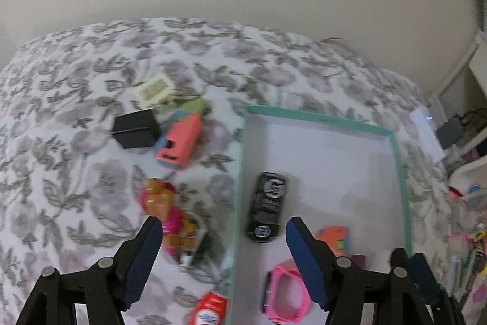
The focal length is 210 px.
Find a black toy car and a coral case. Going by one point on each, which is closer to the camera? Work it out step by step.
Black toy car: at (267, 204), depth ≈ 19.9 cm
Coral case: at (179, 142), depth ≈ 23.6 cm
Compare the depths: 19.9 < 23.6
Closer to the camera: black toy car
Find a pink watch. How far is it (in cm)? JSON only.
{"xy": [286, 294], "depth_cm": 18.7}
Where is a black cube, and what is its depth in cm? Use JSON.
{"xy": [136, 132], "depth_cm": 22.2}
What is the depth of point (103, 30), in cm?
38.2
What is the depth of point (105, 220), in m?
0.21
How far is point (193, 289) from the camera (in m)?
0.19
